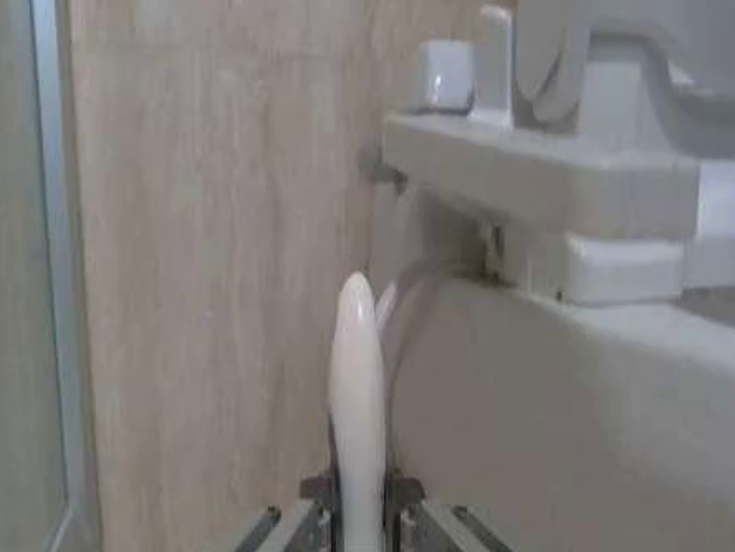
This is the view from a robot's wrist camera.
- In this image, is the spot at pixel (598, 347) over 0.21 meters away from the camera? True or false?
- true
